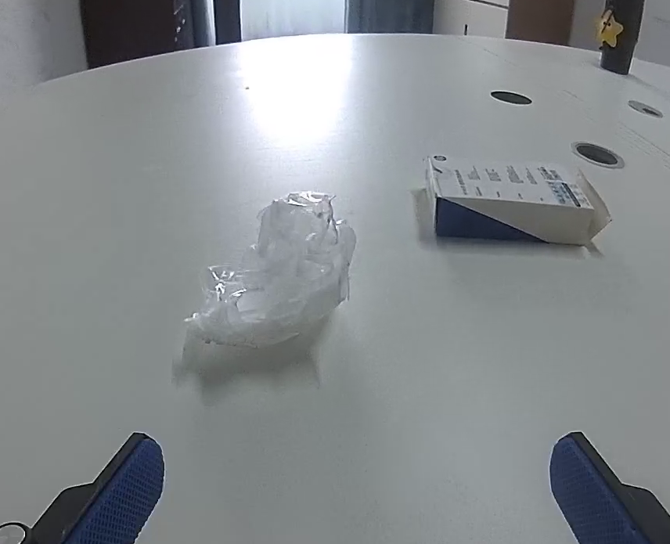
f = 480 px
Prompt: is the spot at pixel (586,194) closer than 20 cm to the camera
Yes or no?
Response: no

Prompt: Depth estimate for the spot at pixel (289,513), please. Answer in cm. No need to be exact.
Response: approximately 17 cm

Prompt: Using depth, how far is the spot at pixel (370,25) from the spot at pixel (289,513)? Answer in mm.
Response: approximately 3232 mm

